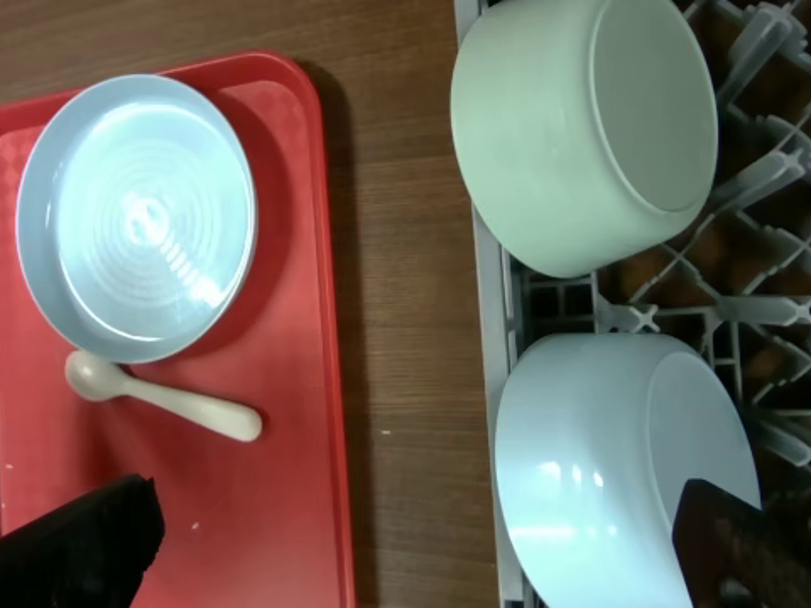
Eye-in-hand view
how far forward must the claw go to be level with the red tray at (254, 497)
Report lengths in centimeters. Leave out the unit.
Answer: 19.3
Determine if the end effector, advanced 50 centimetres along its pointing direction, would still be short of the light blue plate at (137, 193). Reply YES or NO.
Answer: NO.
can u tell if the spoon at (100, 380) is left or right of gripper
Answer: left
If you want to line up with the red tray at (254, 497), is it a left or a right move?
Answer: left
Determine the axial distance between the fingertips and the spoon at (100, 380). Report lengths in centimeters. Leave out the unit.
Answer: 23.9
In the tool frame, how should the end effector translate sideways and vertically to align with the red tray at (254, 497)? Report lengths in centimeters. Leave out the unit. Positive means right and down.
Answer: -10.2, 18.6
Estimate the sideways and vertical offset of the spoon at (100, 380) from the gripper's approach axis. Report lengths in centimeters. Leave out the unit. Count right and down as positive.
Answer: -21.2, 12.9
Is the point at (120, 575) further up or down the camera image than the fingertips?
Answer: Down.
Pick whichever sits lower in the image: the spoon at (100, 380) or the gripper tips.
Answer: The gripper tips.
